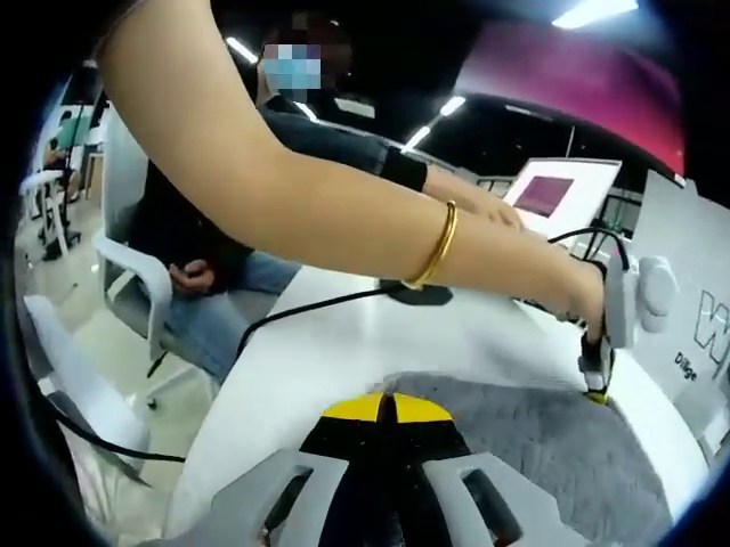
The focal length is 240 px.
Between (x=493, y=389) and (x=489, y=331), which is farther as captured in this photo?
(x=489, y=331)

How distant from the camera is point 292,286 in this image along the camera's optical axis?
0.218 m

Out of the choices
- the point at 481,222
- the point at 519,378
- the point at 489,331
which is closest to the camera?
the point at 481,222

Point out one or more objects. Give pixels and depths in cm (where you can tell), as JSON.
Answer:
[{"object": "gold bangle", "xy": [445, 246]}, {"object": "bare forearm", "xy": [307, 205], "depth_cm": 12.0}]

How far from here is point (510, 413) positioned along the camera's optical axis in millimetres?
148

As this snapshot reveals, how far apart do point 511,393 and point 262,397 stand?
19.1 cm

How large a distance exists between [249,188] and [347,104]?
4.948m

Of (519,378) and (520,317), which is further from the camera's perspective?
(520,317)

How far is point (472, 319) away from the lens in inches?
11.66

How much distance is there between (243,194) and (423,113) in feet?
14.760

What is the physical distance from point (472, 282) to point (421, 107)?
4.350 metres

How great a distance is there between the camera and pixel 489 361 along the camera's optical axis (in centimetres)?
21.4

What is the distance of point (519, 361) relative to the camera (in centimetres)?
23.1

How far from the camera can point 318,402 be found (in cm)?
11.7

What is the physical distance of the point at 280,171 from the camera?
0.115 meters

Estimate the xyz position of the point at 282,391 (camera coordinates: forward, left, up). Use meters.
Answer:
(0.115, 0.053, -0.058)

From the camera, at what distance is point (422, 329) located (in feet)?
0.753

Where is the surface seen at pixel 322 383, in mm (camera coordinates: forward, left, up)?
(131, 34, -58)
